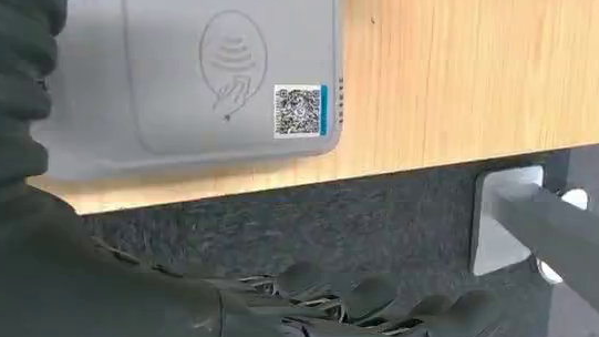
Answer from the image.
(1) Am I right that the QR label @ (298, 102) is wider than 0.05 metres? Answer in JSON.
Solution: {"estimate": false}
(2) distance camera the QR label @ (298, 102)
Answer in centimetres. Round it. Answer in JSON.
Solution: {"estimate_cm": 20}
